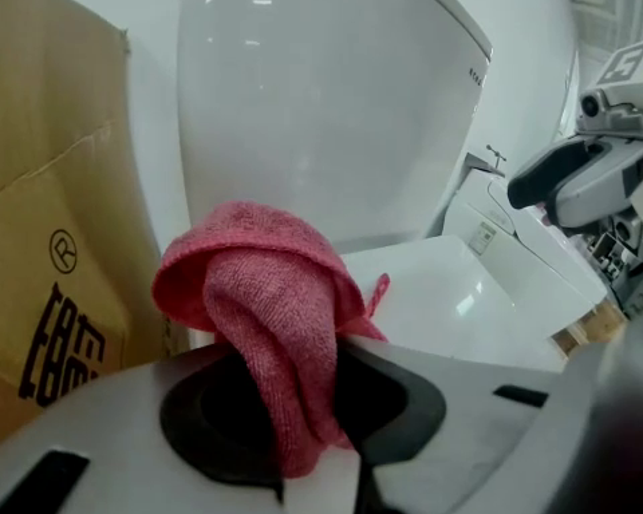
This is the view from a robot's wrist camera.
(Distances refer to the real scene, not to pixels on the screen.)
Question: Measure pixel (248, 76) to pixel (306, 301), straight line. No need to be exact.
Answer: roughly 0.14 m

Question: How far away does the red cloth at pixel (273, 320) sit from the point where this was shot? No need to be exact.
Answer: 0.08 m or so.

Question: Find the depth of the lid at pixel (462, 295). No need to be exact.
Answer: 0.21 m.

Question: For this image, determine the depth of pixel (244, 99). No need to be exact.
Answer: 0.10 m or so.

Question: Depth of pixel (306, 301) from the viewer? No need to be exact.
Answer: It's about 0.08 m away.

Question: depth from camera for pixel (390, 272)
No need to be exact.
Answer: 0.20 m, roughly.

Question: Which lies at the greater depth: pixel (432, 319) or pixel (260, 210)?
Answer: Pixel (432, 319) is deeper.

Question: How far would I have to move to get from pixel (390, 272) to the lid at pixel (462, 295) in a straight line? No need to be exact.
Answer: 0.10 m

